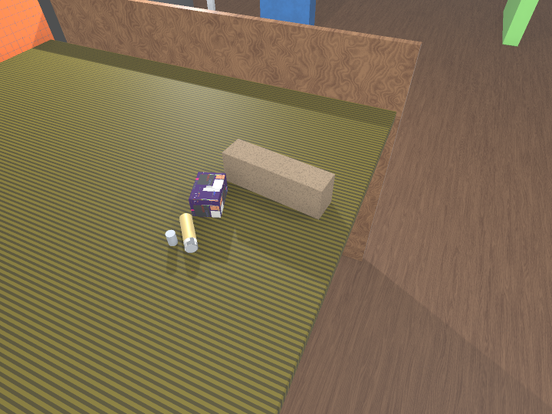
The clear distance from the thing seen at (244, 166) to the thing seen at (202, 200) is 1.9 centimetres.
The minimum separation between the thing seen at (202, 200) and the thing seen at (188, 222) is 0.9 centimetres.
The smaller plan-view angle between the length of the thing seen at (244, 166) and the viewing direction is 58 deg.
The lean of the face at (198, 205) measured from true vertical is 0 deg.
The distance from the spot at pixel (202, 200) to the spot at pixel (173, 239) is 7.8 centimetres.
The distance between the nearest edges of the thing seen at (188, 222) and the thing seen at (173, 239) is 0.9 centimetres.
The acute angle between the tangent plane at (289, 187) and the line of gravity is 0 deg.
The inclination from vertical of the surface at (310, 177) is 90 deg.
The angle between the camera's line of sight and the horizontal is 46 deg.
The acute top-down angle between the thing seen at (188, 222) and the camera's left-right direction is 73 deg.
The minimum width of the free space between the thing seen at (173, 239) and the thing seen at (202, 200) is 5.5 centimetres.
